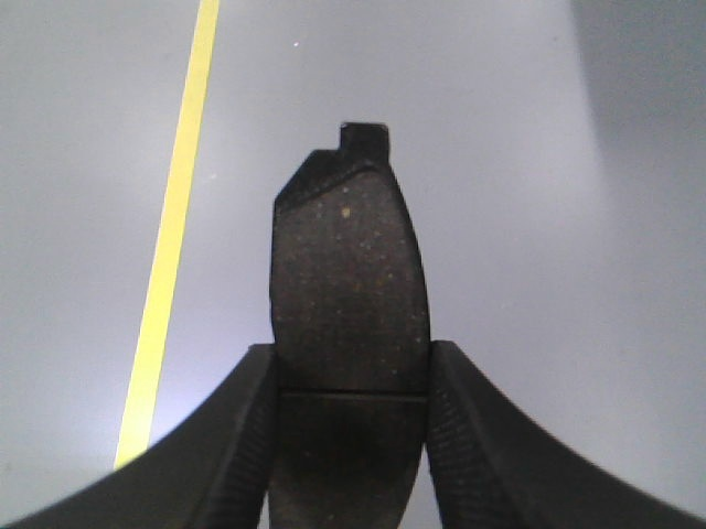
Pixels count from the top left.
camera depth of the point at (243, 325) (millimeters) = 1137
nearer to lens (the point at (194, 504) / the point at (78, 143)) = point at (194, 504)
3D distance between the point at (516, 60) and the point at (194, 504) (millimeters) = 1492
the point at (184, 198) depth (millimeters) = 1248
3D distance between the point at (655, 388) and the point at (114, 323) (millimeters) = 1104
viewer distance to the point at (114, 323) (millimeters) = 1138
